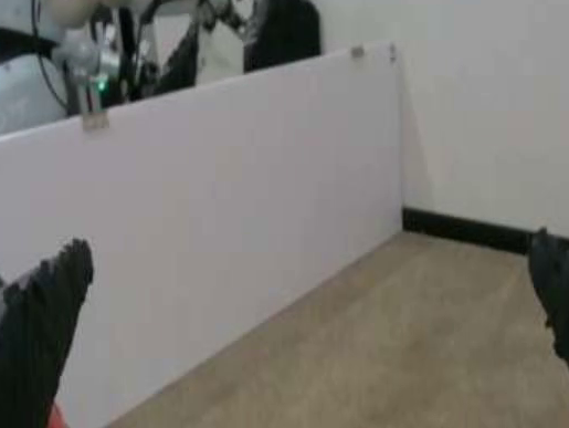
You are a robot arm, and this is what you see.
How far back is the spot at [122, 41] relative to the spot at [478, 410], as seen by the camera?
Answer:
371 millimetres
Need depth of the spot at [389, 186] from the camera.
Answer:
1468 millimetres
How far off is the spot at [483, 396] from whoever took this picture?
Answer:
886 millimetres
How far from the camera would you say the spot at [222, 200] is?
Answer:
1059 millimetres
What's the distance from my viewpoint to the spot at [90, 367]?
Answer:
877 millimetres
